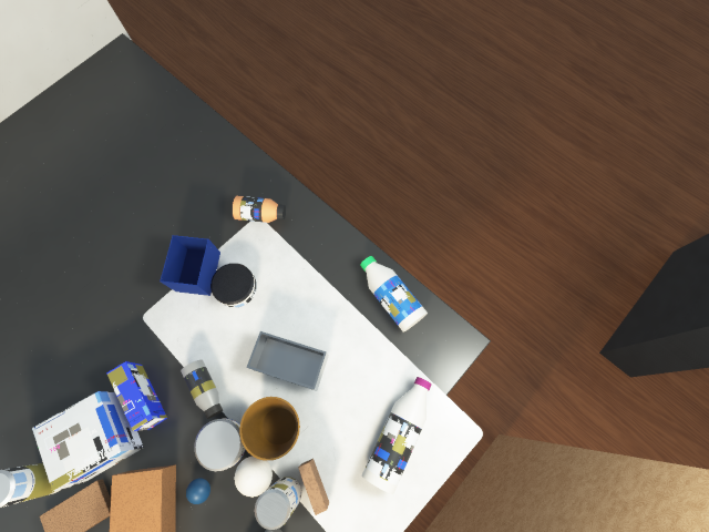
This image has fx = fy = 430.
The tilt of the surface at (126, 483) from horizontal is 0°.
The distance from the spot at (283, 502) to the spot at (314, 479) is 0.08m.
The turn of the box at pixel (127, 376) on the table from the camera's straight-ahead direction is 31°.
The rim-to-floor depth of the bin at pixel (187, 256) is 0.07m.
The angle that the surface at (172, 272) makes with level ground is 90°.
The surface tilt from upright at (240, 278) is 90°.
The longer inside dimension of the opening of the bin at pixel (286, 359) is 0.12m.
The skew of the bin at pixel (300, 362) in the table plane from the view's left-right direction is 17°.
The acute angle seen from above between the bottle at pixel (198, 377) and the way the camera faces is 29°.
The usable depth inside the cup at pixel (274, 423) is 0.08m.
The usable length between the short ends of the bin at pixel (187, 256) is 0.09m.
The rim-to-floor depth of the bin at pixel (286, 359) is 0.05m.
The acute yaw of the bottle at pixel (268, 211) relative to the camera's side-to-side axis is 6°.
